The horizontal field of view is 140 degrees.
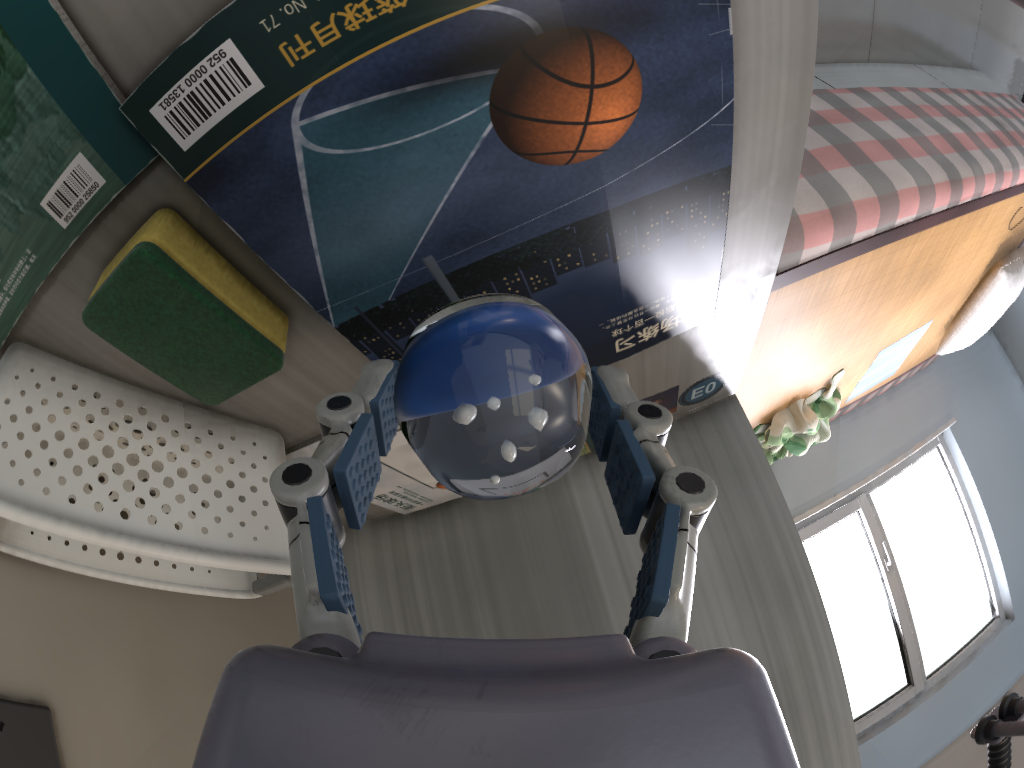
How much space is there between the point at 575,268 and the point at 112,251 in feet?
0.764

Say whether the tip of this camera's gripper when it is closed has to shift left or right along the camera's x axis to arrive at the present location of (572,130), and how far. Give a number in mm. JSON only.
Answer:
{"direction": "right", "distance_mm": 29}

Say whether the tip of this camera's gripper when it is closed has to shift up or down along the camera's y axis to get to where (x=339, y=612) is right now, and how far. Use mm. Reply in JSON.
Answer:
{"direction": "down", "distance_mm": 34}

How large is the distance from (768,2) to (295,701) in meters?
0.248

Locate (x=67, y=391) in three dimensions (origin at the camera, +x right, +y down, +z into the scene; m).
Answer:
(-0.268, 0.005, 0.149)

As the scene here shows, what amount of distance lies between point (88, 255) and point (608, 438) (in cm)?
24.7

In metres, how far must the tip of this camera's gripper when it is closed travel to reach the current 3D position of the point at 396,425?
0.036

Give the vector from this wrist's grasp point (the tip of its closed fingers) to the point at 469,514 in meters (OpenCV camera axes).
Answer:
(-0.043, 0.142, 0.328)

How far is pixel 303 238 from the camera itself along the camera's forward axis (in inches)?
5.87

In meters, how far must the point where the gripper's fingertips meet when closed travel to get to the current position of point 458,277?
0.080

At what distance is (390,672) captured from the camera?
0.042 metres

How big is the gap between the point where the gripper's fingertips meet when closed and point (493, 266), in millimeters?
82

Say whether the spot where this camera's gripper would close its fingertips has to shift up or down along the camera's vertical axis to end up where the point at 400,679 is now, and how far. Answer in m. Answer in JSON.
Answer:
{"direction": "down", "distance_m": 0.027}

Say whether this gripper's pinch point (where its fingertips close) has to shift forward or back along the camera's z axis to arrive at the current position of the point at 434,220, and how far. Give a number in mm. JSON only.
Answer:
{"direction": "forward", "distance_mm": 21}

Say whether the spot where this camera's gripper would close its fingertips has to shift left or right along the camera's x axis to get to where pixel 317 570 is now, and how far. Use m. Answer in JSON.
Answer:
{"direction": "left", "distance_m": 0.031}

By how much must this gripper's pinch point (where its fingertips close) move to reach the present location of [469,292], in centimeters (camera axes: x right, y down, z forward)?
(-1.5, -5.4, 6.1)

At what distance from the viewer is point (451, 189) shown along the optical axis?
15.0 cm

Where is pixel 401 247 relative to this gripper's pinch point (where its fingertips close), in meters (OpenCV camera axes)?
(-0.041, -0.067, 0.028)

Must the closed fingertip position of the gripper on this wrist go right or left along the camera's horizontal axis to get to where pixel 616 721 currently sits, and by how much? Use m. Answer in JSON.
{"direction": "right", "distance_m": 0.018}

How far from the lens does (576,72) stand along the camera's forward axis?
0.386 feet
